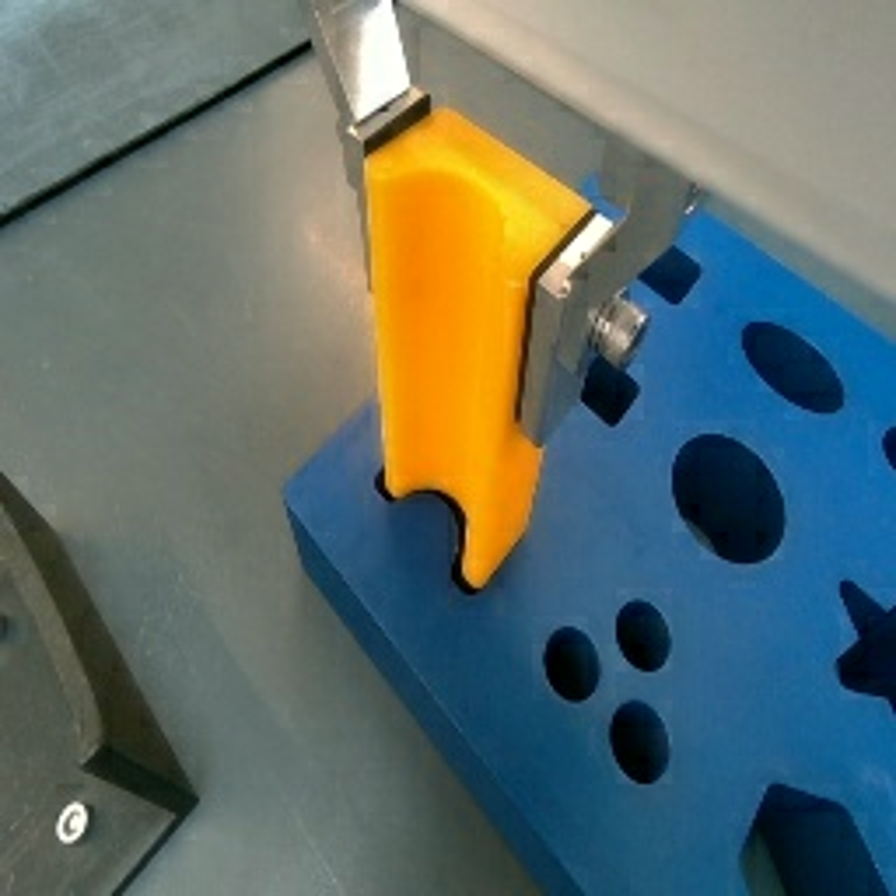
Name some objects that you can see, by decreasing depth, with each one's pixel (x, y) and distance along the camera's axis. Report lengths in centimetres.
- black plastic part: [169, 792]; 18.0 cm
- blue board with holes: [680, 677]; 17.6 cm

